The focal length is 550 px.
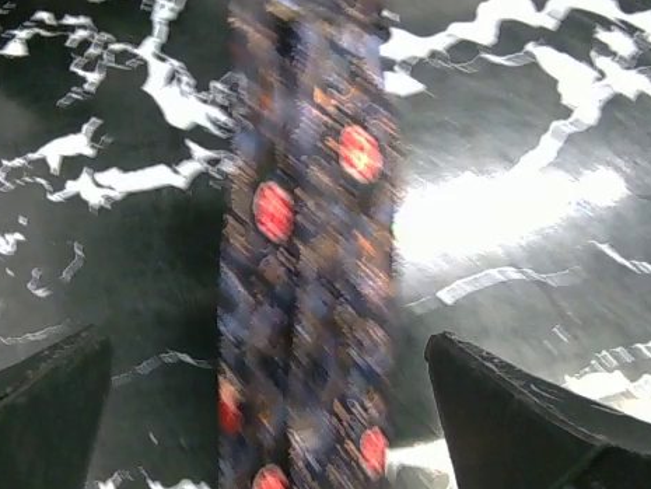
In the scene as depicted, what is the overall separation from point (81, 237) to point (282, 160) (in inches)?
3.13

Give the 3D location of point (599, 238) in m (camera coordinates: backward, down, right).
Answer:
(-0.177, -0.002, 0.085)

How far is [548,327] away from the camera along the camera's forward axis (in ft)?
0.579

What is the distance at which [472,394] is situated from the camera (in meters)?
0.121

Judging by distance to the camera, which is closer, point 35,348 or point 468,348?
point 468,348

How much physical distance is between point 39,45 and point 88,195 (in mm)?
51

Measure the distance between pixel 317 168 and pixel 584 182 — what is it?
0.091 metres

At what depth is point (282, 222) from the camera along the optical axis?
140mm

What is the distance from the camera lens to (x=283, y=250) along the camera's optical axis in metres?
0.141

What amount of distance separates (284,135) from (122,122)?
6.8 cm

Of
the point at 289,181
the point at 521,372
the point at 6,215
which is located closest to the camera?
the point at 521,372

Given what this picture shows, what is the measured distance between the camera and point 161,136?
173 millimetres

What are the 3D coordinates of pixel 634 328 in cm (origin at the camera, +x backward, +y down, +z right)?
(-17.7, 2.7, 9.7)

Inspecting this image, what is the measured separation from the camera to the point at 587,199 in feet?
0.581

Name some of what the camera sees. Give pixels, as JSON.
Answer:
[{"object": "tie", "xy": [312, 280]}]

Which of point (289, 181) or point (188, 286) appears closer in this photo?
point (289, 181)

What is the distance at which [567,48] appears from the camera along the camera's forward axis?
0.177 m

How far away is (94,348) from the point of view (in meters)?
0.128
